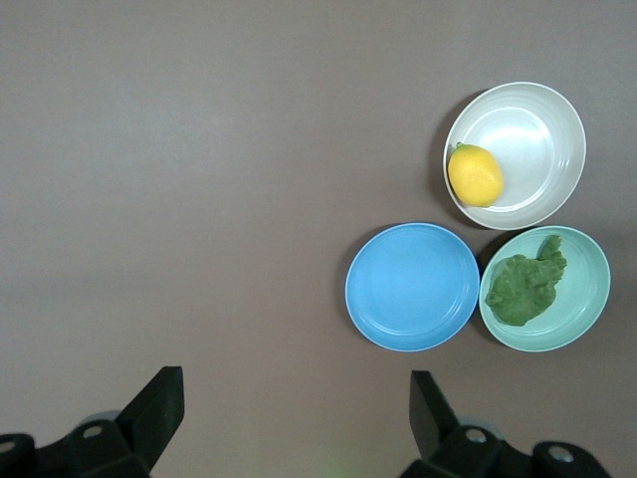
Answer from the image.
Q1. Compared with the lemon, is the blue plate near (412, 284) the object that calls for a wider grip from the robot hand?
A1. yes

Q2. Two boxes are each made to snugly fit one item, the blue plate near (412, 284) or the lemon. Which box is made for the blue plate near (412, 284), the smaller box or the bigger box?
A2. the bigger box

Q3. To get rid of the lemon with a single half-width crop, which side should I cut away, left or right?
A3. right

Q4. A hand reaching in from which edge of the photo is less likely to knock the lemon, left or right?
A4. left

